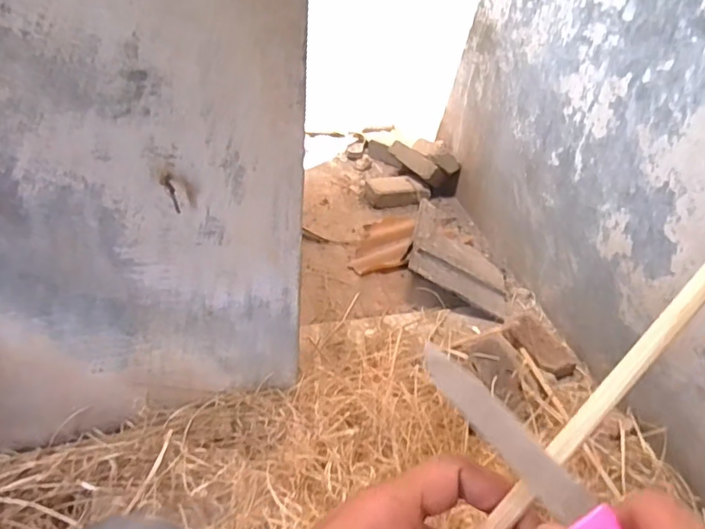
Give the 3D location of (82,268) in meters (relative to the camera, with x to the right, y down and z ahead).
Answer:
(-0.381, 0.004, 0.774)

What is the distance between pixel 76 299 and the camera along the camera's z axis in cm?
81.0

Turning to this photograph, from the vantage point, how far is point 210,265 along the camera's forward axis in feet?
2.759

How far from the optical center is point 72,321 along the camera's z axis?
841 mm

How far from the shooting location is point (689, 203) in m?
0.926

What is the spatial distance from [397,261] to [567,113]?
0.590 m

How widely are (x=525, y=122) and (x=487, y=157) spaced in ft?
0.703

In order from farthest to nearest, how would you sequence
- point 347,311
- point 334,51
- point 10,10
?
point 334,51
point 347,311
point 10,10

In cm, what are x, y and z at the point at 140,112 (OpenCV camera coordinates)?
(-26.1, -19.1, 66.3)

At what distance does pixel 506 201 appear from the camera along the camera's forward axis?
1511mm

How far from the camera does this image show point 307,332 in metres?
1.231

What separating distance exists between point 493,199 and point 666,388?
29.23 inches

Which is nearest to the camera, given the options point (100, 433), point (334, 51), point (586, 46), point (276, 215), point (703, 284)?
point (703, 284)

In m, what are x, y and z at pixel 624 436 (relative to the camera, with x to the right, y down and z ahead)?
(0.552, 0.347, 1.046)

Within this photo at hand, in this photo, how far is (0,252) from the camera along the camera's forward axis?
751 mm

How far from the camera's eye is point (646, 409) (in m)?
1.062

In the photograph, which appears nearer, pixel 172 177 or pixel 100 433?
pixel 172 177

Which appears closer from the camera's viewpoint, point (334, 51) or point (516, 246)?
point (516, 246)

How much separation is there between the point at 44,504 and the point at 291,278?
1.818ft

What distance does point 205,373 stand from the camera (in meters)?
0.980

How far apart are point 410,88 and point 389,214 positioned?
625 mm

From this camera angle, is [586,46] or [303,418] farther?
[586,46]

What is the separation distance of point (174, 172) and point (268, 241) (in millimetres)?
181
